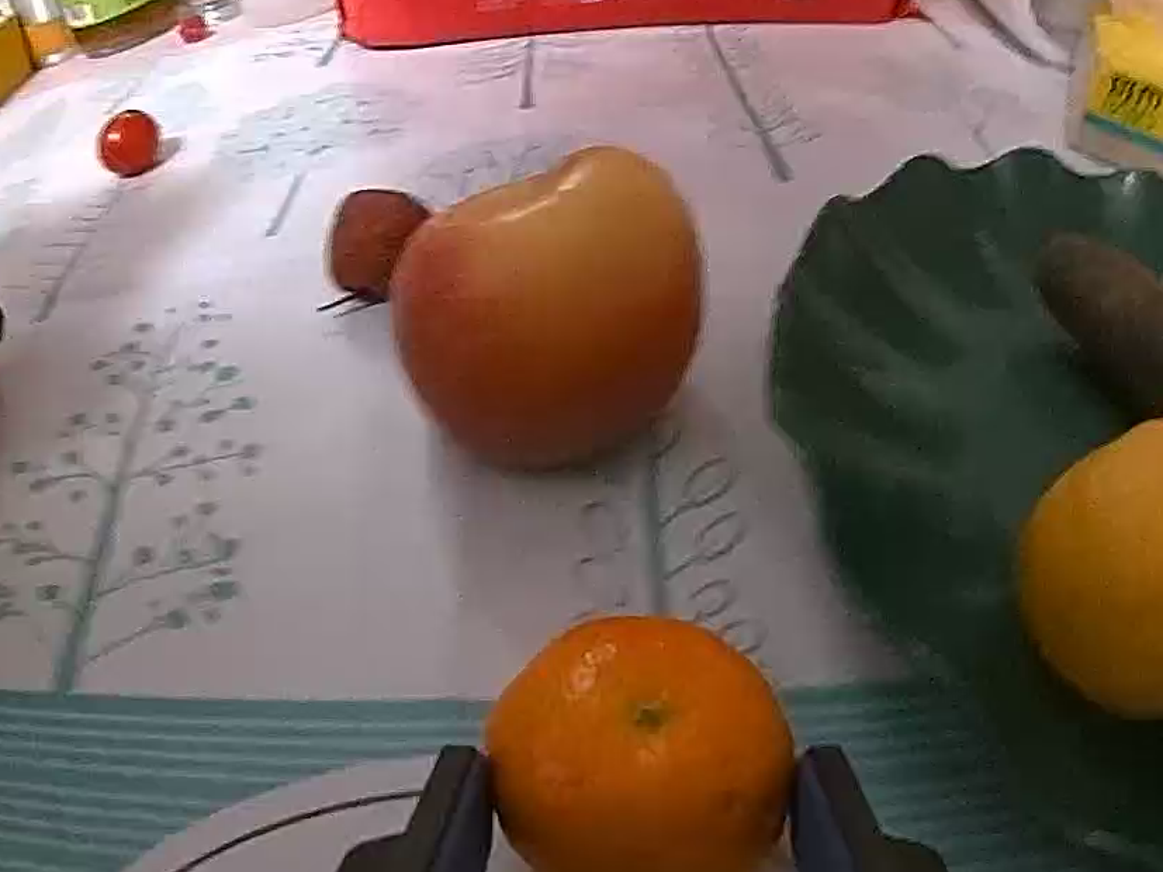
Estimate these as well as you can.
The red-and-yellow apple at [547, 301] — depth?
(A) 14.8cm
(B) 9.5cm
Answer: A
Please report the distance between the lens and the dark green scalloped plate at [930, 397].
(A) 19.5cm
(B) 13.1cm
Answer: A
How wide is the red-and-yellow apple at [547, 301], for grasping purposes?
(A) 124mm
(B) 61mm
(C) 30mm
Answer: B
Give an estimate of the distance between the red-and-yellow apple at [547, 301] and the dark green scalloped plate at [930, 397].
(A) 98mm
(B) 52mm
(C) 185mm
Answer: A
